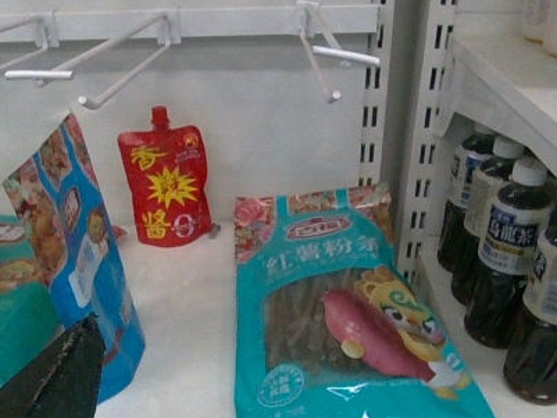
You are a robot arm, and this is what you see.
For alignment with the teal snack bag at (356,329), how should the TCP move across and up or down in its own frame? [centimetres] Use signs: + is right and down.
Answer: [6.4, 27.2]
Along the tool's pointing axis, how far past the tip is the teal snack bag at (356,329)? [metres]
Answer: 0.301
